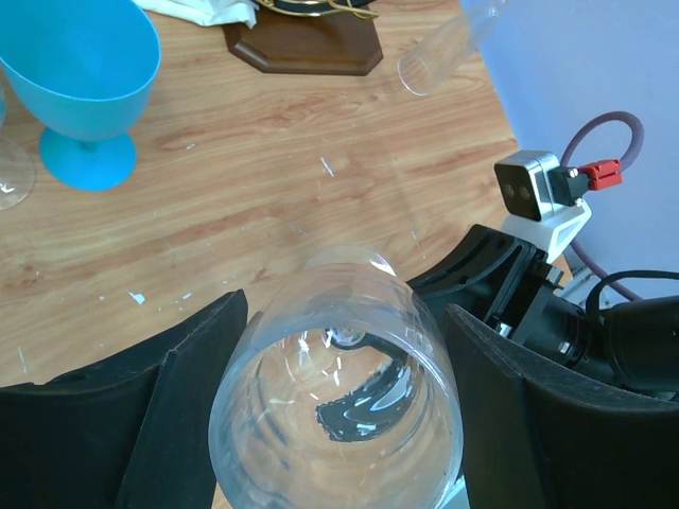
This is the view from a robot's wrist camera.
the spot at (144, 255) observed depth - 37.9 cm
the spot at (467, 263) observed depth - 27.5 cm
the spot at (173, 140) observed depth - 41.2 cm
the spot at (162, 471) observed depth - 8.4 cm
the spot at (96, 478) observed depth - 6.5 cm
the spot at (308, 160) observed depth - 48.4 cm
